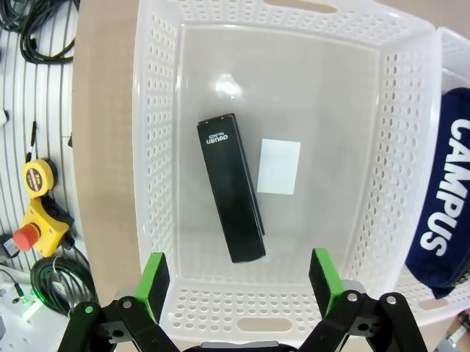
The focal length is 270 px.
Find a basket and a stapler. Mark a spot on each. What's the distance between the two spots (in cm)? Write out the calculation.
Basket: pixel (158, 147), depth ≈ 19.8 cm
Stapler: pixel (231, 196), depth ≈ 19.9 cm
Difference in the image plane ≈ 6.8 cm
Depth difference = 19.9 − 19.8 = 0.1 cm
Distance = √(difference in the image plane² + depth difference²) = √(6.8² + 0.1²) = 6.8 cm
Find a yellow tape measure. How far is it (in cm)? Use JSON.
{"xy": [39, 177], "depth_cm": 34.6}
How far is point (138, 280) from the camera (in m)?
0.28
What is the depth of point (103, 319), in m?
0.09
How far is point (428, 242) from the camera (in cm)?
23.9
